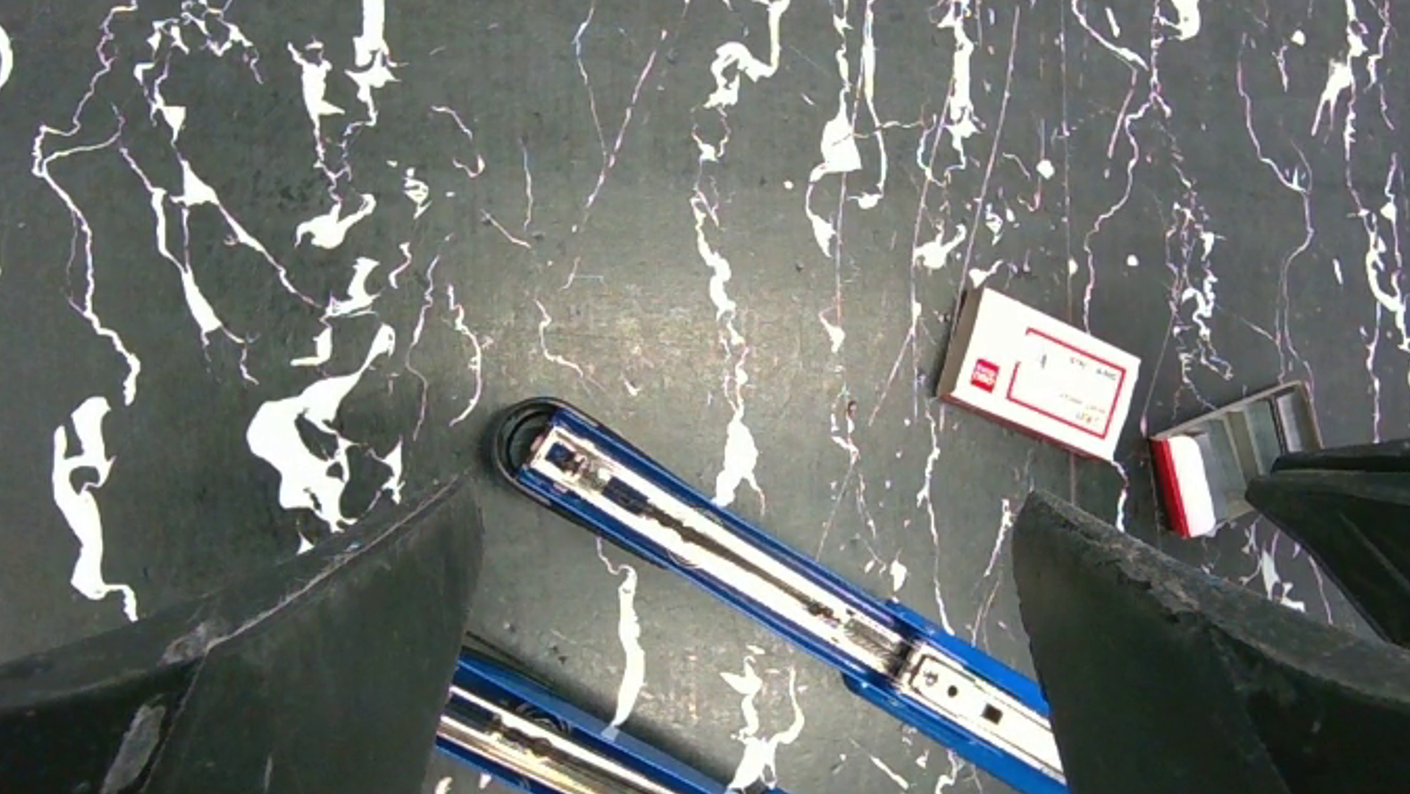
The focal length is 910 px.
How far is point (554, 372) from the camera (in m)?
0.271
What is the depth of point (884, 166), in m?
0.304
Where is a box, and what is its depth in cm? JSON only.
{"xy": [1032, 375], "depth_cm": 30.8}
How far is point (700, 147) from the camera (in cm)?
28.5
